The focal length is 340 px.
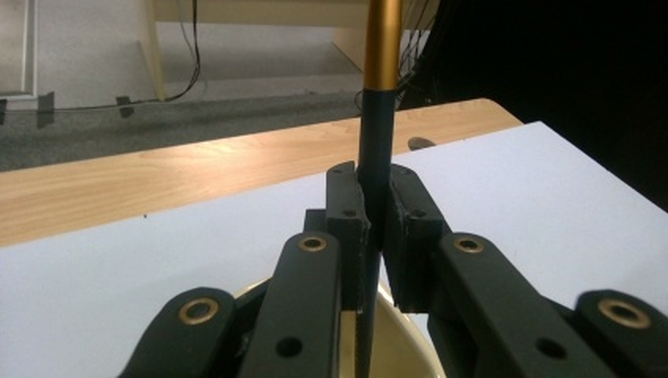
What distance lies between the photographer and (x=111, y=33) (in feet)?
5.89

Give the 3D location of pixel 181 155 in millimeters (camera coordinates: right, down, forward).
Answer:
(-163, -36, 365)

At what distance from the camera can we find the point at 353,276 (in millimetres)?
80

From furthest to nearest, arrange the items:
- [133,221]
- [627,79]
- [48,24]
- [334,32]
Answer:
[334,32] > [48,24] > [627,79] > [133,221]

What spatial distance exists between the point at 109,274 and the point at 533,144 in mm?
550

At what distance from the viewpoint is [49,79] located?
1.45 meters

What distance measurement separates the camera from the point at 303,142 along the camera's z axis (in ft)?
1.40

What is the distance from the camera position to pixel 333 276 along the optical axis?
0.209 ft

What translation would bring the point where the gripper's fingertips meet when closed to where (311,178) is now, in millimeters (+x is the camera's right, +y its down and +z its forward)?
(-34, -13, 242)

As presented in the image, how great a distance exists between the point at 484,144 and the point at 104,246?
0.46 m

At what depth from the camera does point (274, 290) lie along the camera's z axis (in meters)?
0.06

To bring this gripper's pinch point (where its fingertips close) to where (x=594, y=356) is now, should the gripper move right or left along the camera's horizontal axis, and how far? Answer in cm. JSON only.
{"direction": "right", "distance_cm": 2.6}

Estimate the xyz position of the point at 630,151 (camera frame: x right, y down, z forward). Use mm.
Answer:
(668, -84, 763)

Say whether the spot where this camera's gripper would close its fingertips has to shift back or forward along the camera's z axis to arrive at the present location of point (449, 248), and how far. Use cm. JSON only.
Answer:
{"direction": "back", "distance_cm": 4.0}

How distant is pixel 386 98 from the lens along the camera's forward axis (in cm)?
8.8

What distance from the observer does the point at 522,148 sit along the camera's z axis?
0.50 metres

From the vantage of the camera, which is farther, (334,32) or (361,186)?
(334,32)

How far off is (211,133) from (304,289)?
1.50m

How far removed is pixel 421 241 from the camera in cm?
7.9

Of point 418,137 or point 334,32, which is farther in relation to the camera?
point 334,32

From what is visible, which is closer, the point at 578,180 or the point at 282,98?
the point at 578,180

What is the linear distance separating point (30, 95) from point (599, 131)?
1.95m

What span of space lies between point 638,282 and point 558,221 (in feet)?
0.31

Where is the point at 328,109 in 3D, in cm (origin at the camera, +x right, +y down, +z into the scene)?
(-2.9, -41.2, 176.8)

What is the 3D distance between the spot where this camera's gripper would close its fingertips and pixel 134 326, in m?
0.20

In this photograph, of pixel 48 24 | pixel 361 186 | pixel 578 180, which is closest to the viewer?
pixel 361 186

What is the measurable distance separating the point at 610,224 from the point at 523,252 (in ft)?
0.52
